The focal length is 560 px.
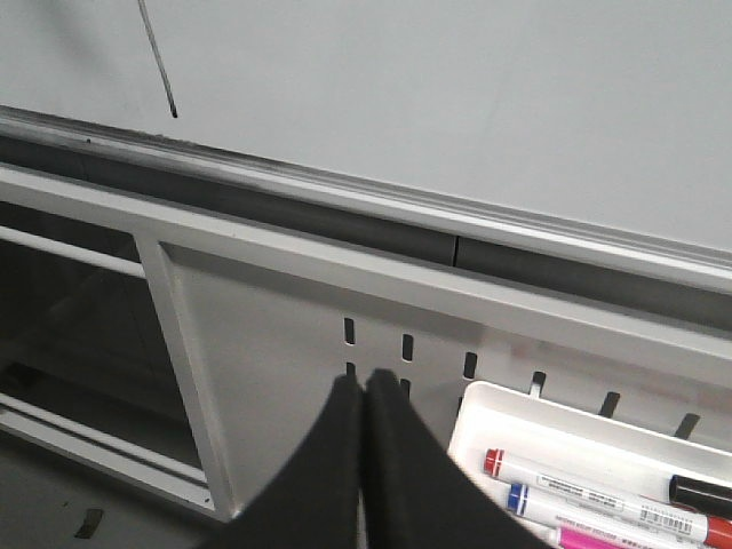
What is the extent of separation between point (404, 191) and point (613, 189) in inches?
3.77

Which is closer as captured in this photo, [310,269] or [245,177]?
[245,177]

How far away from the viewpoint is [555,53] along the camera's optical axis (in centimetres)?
21.7

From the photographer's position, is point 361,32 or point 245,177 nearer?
point 361,32

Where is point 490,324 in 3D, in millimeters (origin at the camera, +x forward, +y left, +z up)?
(307, -66, -34)

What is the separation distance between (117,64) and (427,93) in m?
0.170

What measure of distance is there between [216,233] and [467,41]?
189mm

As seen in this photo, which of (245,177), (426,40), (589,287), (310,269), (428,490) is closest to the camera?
(428,490)

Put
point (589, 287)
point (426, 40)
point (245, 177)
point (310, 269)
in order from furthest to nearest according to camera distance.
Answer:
point (310, 269), point (245, 177), point (589, 287), point (426, 40)

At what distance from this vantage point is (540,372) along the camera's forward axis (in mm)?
331

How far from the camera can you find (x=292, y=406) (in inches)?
17.37

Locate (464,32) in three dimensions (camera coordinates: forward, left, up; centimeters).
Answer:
(22.5, -3.8, 9.2)

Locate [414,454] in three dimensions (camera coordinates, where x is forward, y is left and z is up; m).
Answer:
(0.081, -0.006, -0.028)

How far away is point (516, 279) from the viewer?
0.963 feet

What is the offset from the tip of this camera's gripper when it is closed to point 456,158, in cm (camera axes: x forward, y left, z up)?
(14.2, -3.9, 8.0)

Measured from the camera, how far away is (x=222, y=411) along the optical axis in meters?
0.486

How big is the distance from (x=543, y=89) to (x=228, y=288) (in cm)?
24.3

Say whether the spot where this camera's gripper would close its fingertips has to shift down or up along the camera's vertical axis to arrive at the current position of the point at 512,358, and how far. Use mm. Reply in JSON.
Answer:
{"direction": "down", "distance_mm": 25}

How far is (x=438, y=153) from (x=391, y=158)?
0.079ft

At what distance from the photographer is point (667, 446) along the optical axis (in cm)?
32.6

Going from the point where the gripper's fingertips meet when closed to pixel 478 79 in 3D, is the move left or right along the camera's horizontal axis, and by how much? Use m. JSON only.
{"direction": "right", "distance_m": 0.044}

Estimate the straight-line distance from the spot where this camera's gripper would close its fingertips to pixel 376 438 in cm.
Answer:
2.8

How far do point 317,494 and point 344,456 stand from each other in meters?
0.010

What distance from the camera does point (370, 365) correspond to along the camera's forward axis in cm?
37.8

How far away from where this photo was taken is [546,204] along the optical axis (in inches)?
10.13

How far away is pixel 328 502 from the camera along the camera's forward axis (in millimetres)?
70

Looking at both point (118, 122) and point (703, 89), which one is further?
point (118, 122)
